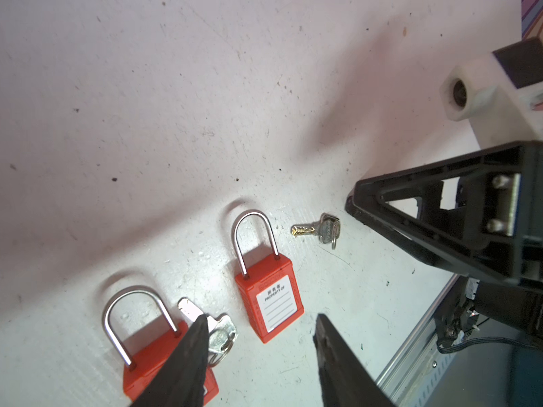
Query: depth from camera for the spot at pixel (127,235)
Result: 12.5 centimetres
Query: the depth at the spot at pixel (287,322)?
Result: 16.9 centimetres
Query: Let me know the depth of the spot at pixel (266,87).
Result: 15.8 centimetres
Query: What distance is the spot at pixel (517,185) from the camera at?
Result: 11.3 centimetres
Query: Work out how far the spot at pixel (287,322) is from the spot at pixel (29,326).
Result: 14.7 centimetres
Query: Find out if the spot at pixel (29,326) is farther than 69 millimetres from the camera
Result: Yes
